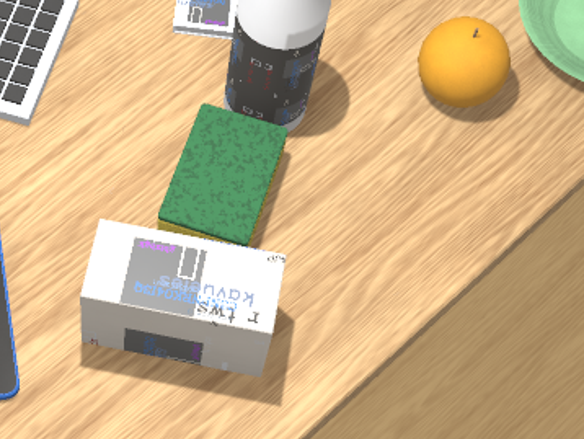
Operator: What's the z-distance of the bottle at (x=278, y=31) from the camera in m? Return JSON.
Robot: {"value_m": 0.982}
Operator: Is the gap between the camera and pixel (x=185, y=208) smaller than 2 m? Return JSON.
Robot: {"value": true}
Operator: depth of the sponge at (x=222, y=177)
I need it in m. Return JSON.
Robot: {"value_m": 1.035}
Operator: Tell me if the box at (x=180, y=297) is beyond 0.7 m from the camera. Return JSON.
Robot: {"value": true}
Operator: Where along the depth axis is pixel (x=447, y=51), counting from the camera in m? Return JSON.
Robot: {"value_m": 1.088}
